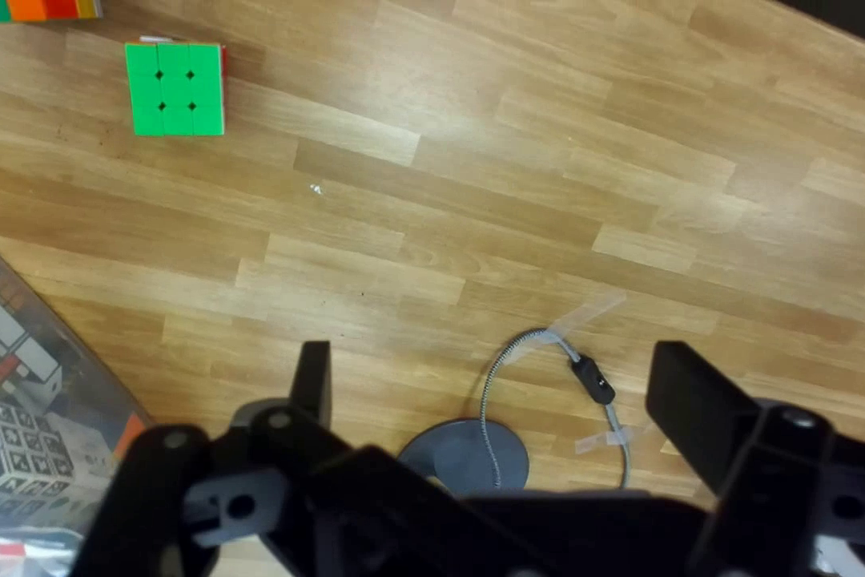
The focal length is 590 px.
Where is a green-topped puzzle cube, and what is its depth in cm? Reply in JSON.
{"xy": [175, 70], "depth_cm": 36.7}
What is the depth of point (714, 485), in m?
0.130
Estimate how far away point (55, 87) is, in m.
0.413
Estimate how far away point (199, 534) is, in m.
0.111
